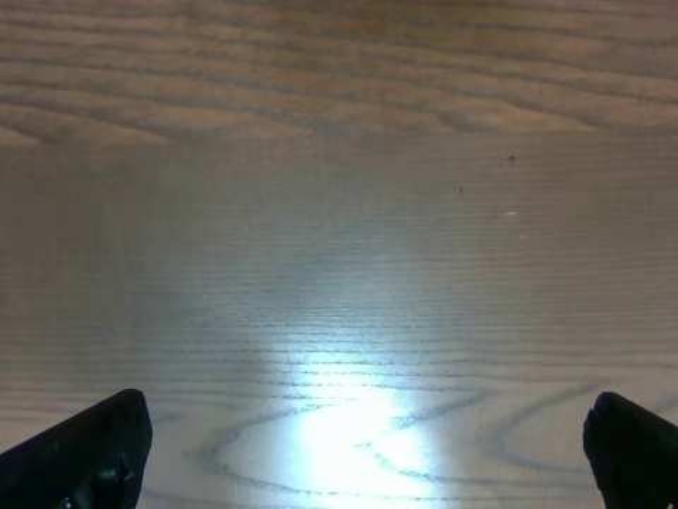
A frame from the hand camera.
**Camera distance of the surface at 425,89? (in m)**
0.281 metres

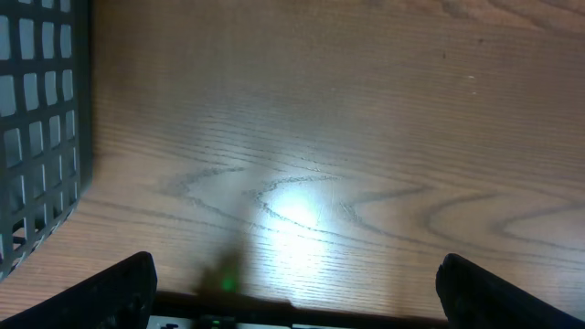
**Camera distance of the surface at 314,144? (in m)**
0.334 metres

